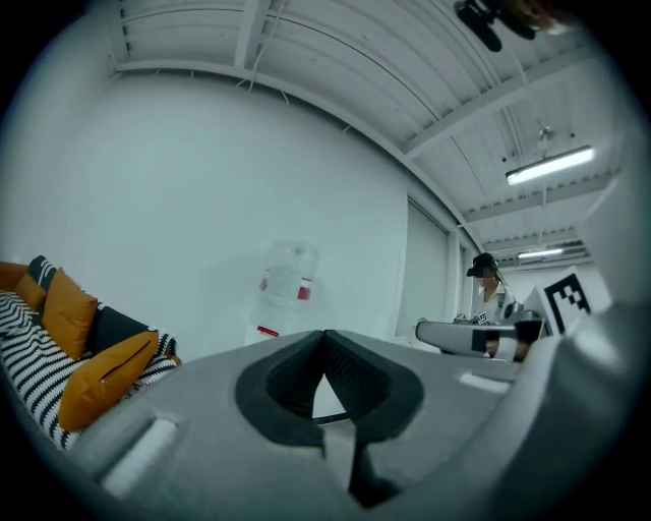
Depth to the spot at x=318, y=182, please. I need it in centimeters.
113.3 centimeters
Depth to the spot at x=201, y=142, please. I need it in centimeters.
75.3 centimeters
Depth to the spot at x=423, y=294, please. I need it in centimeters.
181.7 centimeters
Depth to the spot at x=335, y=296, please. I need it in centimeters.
107.1 centimeters
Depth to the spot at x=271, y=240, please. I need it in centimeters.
92.2 centimeters
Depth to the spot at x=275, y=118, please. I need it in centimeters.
102.7 centimeters
